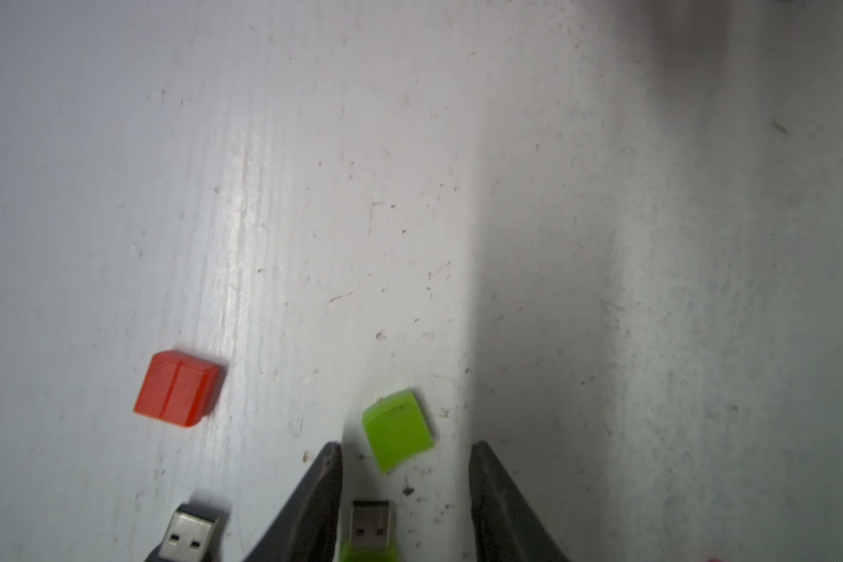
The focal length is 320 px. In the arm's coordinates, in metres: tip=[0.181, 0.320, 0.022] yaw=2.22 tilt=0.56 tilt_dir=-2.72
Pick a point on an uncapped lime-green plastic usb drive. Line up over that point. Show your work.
Uncapped lime-green plastic usb drive: at (372, 529)
Where the gripper would land: (406, 455)
Offset right in the image ≈ -0.011 m
Offset up in the image ≈ -0.021 m
Image right, in the arm's axes = (cos(yaw), sin(yaw)) = (cos(2.22), sin(2.22)) = (-0.605, 0.797)
Image up, in the arm's axes = (-sin(yaw), cos(yaw)) = (-0.797, -0.605)
Move = offset right · image right + offset up · image up = -0.011 · (-0.605, 0.797) + (-0.021) · (-0.797, -0.605) = (0.023, 0.004) m
Goal = tip + move = (0.181, 0.320) + (0.023, 0.004) = (0.204, 0.324) m
Distance to move = √(0.023² + 0.004²) = 0.023 m
Lined up already (within 0.02 m)? 0.023 ≥ 0.02, so no
